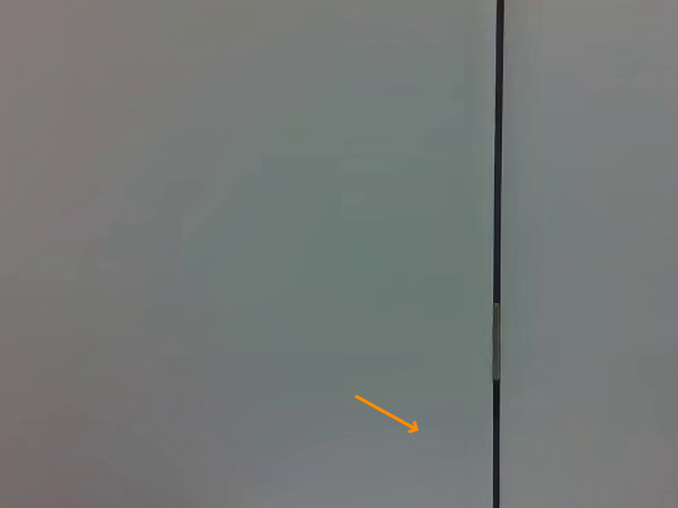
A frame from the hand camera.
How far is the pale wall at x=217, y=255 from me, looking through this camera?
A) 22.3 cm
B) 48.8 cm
B) 48.8 cm
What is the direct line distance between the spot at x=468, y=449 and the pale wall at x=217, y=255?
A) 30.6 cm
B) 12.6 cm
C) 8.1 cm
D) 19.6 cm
D) 19.6 cm
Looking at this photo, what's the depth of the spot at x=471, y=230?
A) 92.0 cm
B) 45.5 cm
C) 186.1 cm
B) 45.5 cm
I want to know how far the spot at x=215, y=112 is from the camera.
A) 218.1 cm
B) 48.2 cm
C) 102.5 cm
B) 48.2 cm
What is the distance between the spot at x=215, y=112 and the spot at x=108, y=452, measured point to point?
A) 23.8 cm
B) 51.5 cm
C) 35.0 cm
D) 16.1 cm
A) 23.8 cm
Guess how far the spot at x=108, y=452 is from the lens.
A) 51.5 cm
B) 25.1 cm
A) 51.5 cm
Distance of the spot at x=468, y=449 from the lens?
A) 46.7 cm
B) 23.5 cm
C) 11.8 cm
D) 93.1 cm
A) 46.7 cm
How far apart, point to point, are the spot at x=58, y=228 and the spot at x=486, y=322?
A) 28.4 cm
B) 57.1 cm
A) 28.4 cm
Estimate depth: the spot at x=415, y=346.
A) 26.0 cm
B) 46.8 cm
B) 46.8 cm
